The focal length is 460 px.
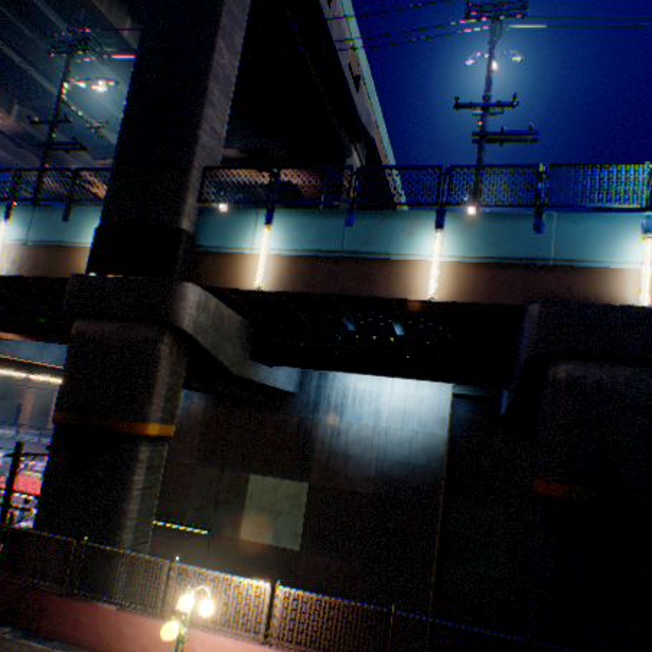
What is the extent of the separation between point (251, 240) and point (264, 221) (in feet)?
2.24

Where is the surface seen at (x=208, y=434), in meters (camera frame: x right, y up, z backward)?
(-5.75, -5.48, -23.07)

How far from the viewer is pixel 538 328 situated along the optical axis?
34.6ft

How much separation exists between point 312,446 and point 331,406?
2076mm

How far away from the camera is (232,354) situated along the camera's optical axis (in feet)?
53.5

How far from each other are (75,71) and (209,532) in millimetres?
26593

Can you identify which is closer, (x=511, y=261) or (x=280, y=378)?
(x=511, y=261)

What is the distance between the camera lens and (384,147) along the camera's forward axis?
119 ft

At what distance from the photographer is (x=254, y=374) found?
17.9 meters

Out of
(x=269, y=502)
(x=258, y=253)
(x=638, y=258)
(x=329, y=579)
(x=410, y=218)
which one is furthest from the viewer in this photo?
(x=269, y=502)

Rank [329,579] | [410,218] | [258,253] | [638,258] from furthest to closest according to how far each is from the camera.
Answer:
[329,579] > [258,253] > [410,218] > [638,258]

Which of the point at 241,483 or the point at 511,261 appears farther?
the point at 241,483

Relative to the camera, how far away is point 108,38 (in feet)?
88.7

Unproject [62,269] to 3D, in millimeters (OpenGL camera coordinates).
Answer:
(-8623, 1782, -16412)

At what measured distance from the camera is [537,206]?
12.0 m

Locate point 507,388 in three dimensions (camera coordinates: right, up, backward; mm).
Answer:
(6567, -2293, -16015)

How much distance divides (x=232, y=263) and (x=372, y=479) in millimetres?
11471

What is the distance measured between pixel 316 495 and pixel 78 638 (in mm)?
11504

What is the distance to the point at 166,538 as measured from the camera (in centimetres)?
2238

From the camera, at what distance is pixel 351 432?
20896 mm

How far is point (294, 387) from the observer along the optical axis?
21665 millimetres

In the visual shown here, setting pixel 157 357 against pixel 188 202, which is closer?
pixel 157 357

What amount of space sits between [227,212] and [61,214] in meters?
6.25
